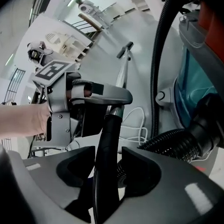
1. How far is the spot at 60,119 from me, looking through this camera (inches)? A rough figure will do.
4 in
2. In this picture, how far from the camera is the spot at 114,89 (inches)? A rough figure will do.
5 in
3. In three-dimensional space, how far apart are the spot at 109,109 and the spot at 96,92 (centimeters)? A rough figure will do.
4 cm
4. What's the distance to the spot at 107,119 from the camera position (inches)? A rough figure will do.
5 in
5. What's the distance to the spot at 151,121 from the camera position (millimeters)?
338 mm
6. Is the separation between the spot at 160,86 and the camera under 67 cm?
yes
